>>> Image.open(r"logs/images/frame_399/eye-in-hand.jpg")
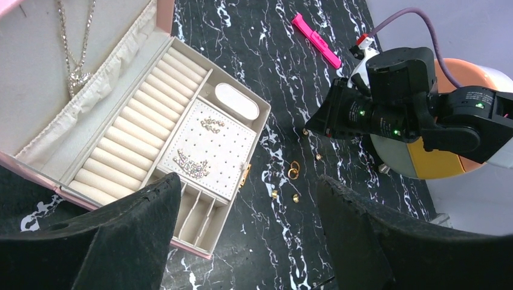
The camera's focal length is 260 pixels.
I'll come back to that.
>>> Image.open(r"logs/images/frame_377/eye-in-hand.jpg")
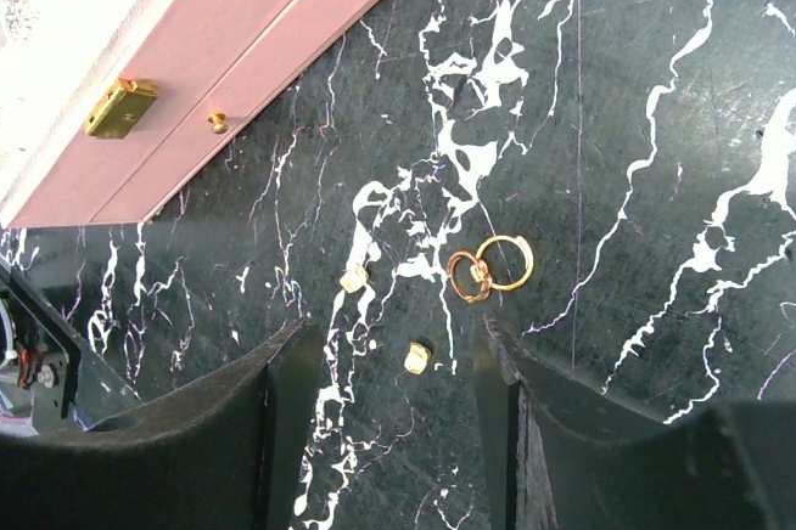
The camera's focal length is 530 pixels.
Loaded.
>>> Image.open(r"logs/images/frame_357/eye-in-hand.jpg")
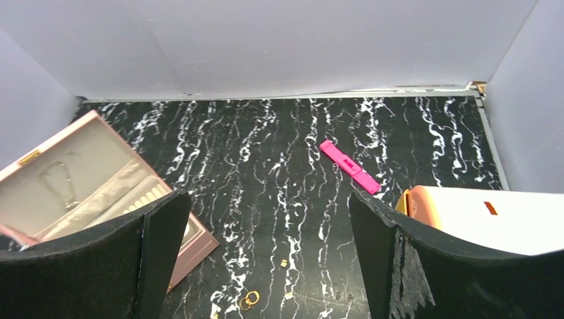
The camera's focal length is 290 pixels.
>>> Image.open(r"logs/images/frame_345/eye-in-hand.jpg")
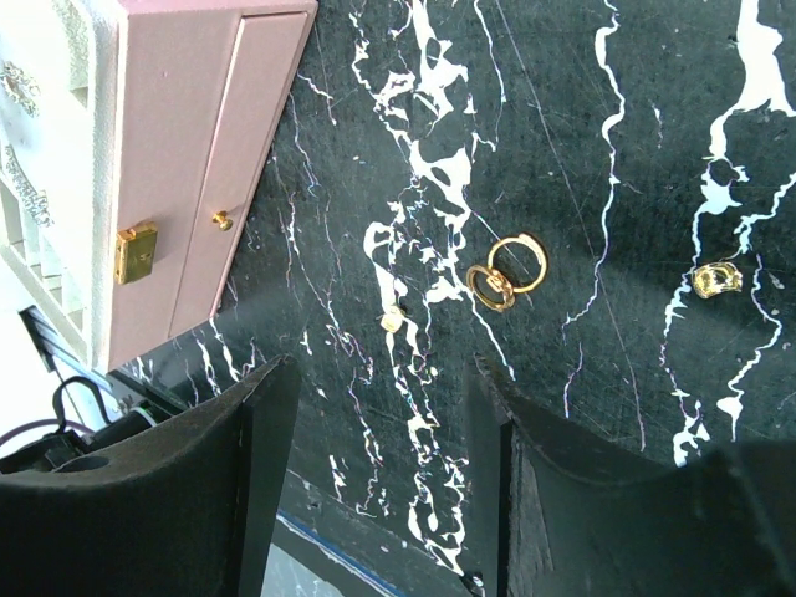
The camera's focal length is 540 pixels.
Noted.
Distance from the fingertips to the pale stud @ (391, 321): 4 inches.
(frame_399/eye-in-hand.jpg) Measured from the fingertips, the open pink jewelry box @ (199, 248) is 7 inches away.
